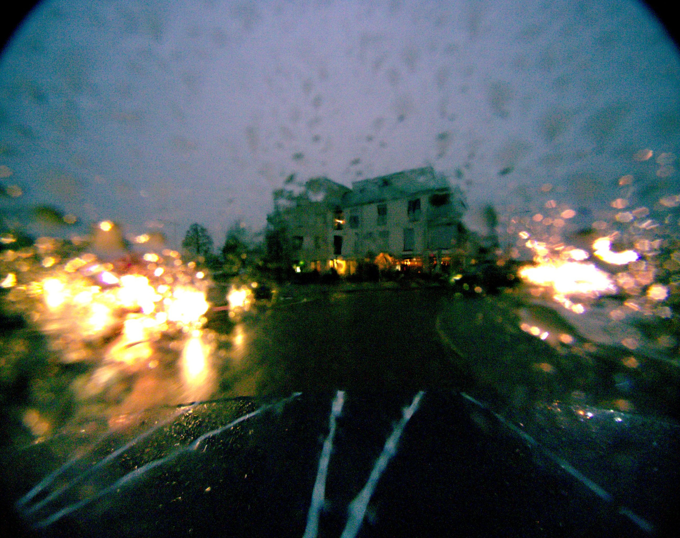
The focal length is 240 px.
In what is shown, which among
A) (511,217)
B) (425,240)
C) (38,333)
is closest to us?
(38,333)

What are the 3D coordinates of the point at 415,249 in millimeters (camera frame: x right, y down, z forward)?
(8054, -2345, 25791)

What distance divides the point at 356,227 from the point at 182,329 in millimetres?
25163

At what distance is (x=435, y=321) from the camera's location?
23.6 ft

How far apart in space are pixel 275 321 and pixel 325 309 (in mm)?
2407

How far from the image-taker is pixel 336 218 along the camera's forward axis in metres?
31.8

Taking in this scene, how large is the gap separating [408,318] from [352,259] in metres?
22.8

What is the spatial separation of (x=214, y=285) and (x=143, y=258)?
244ft

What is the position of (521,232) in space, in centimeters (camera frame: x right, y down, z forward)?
(2205, -481, 2926)

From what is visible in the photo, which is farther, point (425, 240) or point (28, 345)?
point (425, 240)

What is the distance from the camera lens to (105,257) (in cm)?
5497

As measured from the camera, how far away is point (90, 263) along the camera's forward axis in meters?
53.0

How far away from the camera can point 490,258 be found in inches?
2413

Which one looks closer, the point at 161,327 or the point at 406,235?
the point at 161,327

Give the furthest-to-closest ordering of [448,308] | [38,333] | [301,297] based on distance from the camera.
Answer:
[301,297], [448,308], [38,333]

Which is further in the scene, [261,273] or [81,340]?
[261,273]

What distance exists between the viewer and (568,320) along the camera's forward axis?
5.98 m

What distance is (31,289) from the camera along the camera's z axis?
553cm

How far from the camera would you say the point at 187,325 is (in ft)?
22.0

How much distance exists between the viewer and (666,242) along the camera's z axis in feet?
204

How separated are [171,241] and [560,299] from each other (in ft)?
127

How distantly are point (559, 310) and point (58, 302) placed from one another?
26.5m

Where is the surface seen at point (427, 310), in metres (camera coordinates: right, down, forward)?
(3.27, 1.46, 9.09)
